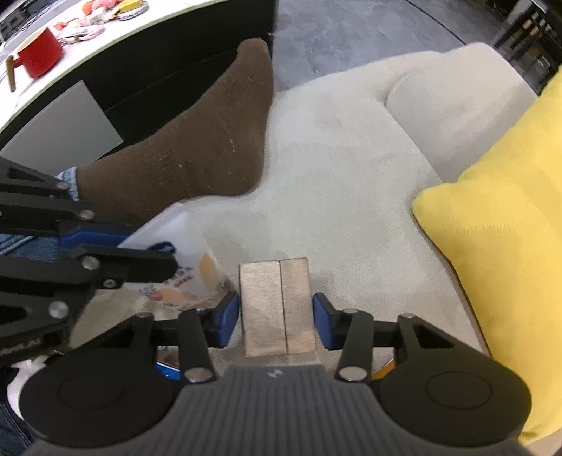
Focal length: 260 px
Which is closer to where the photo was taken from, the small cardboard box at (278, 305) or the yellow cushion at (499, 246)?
the small cardboard box
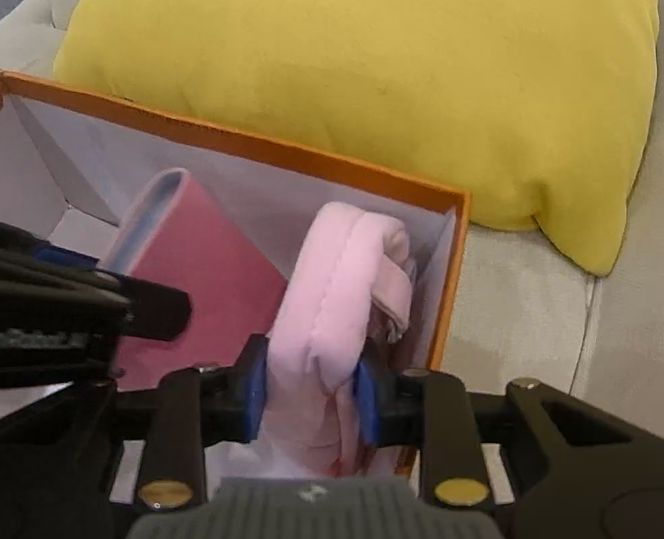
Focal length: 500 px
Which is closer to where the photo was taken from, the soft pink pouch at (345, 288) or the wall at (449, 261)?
the soft pink pouch
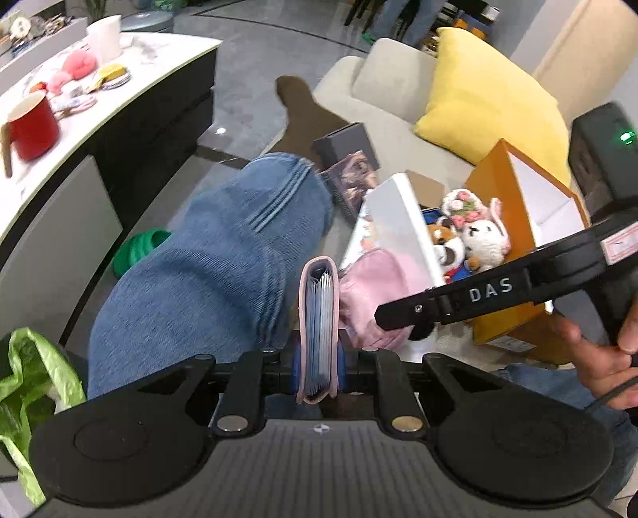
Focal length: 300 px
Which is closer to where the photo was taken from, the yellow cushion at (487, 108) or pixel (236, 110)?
the yellow cushion at (487, 108)
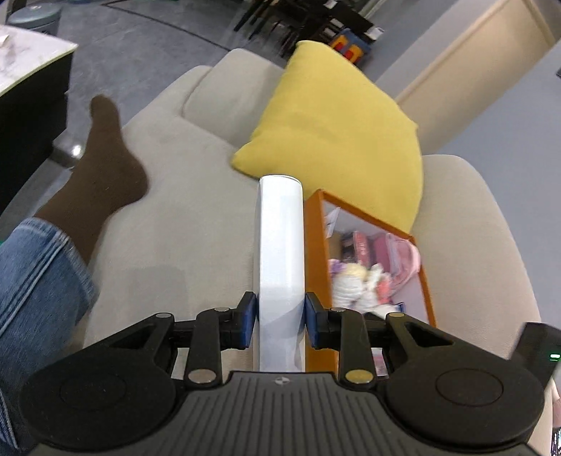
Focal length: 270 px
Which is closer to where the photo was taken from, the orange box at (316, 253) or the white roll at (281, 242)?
the white roll
